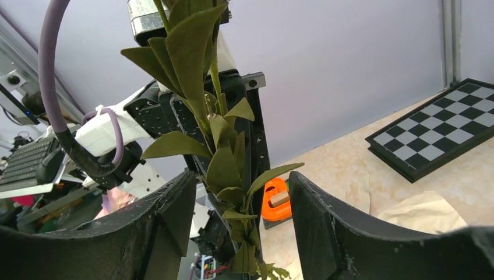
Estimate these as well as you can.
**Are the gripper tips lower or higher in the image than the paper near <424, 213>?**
In the image, the gripper tips appear higher than the paper near <424, 213>.

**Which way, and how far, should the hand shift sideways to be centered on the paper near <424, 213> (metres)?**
0.312 m right.

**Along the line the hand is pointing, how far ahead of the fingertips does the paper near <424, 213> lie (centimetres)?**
10.3 cm ahead.

